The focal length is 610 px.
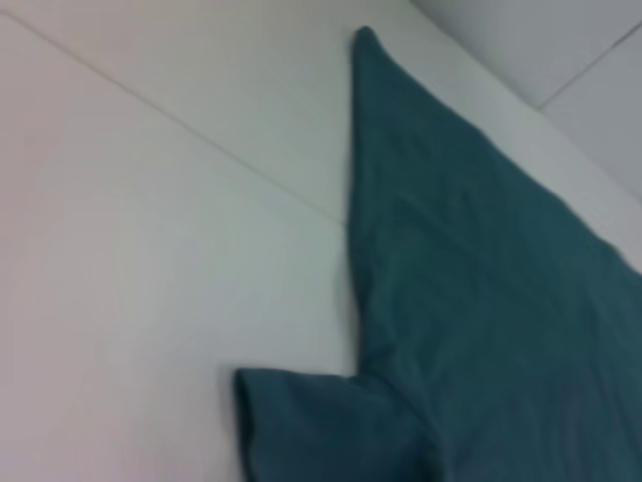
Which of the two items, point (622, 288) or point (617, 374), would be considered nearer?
point (617, 374)

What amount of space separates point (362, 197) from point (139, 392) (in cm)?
22.6

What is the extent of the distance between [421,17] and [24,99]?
2.152 feet

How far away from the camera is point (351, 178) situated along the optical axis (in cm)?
41.3

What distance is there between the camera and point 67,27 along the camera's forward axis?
1.009 feet

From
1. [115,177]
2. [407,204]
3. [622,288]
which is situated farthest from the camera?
[622,288]

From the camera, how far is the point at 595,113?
0.944 meters

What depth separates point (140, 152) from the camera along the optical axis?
288 millimetres

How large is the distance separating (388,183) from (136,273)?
0.239 meters

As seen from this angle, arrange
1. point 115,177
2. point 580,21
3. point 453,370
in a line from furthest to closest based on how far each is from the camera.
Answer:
point 580,21
point 453,370
point 115,177

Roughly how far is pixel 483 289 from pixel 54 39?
1.022ft

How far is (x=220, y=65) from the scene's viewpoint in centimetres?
38.6

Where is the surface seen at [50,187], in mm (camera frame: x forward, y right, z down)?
(241, -103, -22)

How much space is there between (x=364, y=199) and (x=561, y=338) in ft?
0.657

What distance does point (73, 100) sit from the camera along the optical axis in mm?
279

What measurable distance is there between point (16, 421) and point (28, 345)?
25mm

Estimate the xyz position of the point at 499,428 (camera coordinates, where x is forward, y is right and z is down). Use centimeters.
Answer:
(34.1, 10.2, 10.2)

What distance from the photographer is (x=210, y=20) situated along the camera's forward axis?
41.2cm

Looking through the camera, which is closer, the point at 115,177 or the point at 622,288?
the point at 115,177

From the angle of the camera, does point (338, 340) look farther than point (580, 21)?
No

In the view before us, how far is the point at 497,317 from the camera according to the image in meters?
0.424

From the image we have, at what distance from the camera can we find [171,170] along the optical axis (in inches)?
11.59

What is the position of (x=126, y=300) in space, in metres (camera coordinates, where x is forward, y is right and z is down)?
(0.232, -0.071, 0.021)
